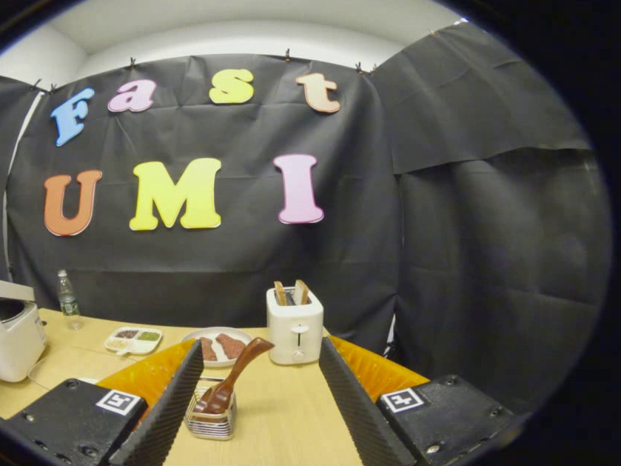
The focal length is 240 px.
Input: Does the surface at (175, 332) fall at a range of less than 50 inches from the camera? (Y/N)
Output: Y
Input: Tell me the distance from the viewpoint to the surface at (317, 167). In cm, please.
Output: It's roughly 88.2 centimetres from the lens.
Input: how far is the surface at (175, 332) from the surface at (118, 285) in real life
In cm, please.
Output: Just about 33.1 centimetres.
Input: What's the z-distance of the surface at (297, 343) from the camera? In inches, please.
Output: The depth is 18.4 inches.
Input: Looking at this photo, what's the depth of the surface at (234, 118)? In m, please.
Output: Depth: 0.833 metres.
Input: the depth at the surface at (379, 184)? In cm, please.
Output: It's about 96.1 centimetres away.
